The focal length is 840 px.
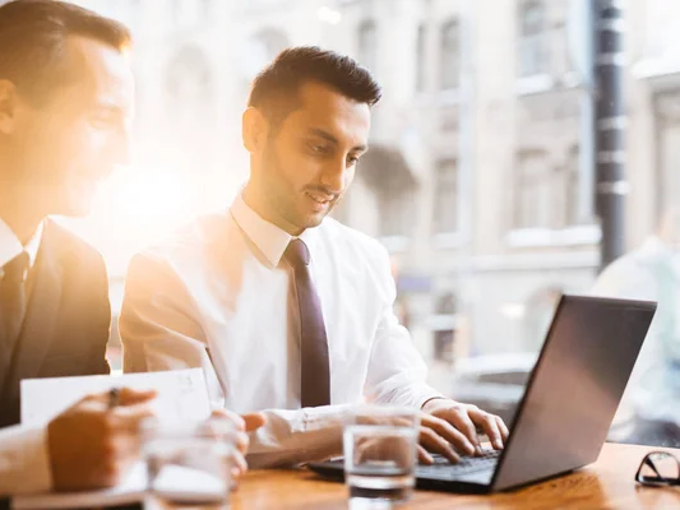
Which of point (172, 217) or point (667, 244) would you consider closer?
point (172, 217)

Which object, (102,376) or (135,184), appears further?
(135,184)

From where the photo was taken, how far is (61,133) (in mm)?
1314

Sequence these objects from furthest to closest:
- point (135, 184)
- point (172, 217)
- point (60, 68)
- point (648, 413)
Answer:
1. point (648, 413)
2. point (172, 217)
3. point (135, 184)
4. point (60, 68)

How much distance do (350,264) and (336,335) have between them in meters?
0.17

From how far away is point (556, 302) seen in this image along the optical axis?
0.92 meters

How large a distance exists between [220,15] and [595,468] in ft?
28.3

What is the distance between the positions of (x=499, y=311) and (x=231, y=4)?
170 inches

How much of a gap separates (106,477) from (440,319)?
308 inches

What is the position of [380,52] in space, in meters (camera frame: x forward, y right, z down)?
(8.94, 0.43, -2.15)

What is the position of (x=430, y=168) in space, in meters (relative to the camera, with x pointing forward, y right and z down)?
(9.03, 0.97, -0.93)

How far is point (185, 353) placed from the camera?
55.4 inches

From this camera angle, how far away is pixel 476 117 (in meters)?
8.72

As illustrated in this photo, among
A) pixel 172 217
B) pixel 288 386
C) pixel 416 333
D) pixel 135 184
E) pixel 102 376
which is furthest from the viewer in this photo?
pixel 416 333

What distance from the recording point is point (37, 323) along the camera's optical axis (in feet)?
4.07

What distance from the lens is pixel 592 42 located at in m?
3.39

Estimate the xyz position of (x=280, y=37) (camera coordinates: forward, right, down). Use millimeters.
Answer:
(8897, -636, -2306)

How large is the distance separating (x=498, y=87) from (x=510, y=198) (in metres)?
1.14

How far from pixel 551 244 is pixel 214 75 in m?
4.02

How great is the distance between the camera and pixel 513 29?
847cm

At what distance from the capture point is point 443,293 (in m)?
8.71

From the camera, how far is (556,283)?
804cm

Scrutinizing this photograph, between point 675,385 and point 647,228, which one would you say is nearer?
point 675,385
